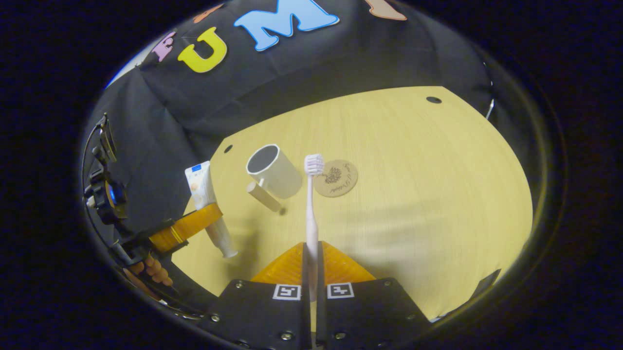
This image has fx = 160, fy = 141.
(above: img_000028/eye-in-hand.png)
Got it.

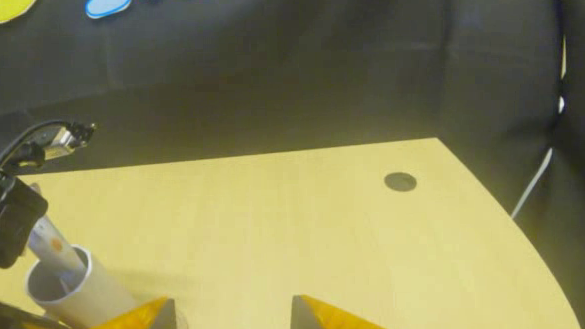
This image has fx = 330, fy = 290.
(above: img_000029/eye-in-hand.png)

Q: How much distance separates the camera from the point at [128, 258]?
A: around 15.0 in
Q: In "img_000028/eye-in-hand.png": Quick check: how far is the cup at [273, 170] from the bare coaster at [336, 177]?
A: around 4.8 in
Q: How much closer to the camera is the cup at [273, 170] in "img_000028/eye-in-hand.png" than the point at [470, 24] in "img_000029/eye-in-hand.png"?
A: 7.6 in
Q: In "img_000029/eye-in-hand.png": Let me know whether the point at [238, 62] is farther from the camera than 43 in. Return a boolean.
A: false
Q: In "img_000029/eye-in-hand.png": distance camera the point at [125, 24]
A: around 19.2 in
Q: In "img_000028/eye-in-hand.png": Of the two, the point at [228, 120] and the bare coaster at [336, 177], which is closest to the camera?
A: the bare coaster at [336, 177]
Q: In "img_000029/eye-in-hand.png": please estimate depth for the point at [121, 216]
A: around 18.6 in
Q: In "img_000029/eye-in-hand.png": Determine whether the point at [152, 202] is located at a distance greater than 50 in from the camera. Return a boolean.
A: false
